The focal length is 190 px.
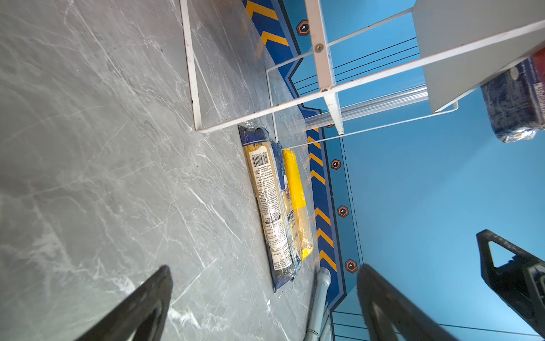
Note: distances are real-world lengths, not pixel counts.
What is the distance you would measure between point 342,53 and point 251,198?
55.5cm

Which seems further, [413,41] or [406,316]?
[413,41]

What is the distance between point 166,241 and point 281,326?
0.314 meters

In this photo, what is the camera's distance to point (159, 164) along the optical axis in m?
0.186

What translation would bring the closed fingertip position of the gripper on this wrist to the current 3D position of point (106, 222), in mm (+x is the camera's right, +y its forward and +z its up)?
(-116, 46, 13)

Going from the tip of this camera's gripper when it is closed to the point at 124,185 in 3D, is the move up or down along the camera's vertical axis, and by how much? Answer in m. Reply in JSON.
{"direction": "up", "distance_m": 0.037}

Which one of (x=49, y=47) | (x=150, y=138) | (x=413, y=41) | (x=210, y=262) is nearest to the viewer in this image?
(x=49, y=47)

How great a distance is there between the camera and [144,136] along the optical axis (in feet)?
0.579

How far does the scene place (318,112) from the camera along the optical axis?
0.915 m

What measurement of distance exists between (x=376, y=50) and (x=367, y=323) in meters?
0.736

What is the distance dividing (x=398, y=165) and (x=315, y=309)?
59.2cm

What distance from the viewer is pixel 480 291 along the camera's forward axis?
1.951 ft

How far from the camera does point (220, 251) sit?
0.243m

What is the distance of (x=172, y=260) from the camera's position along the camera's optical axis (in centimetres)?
18.3

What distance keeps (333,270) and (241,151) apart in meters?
0.694

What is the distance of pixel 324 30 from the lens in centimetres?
17.6

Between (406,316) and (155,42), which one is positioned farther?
(155,42)

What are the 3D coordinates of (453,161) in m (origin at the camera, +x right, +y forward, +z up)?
(0.684, 0.693, 0.021)

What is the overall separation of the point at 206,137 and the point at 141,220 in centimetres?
12.4

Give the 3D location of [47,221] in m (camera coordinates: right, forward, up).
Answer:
(-0.130, 0.114, -0.030)

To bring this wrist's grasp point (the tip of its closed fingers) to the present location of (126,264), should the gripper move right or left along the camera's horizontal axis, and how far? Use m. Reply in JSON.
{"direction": "left", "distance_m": 0.107}

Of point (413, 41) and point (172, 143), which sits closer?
point (172, 143)

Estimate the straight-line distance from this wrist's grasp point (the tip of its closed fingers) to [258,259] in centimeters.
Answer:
25.0

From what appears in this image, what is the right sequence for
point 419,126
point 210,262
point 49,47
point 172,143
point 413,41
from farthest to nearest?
point 419,126
point 413,41
point 210,262
point 172,143
point 49,47

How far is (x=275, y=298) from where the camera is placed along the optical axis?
1.179 ft

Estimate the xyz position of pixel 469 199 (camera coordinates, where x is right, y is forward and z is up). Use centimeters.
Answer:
(69.7, 65.2, -10.4)

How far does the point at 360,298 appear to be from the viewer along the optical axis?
0.095 metres
